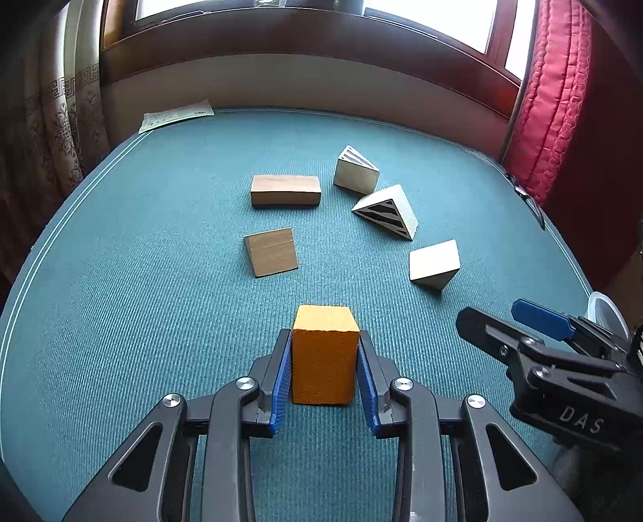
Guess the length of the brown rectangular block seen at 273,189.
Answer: 2.3 inches.
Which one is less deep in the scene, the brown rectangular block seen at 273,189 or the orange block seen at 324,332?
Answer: The orange block.
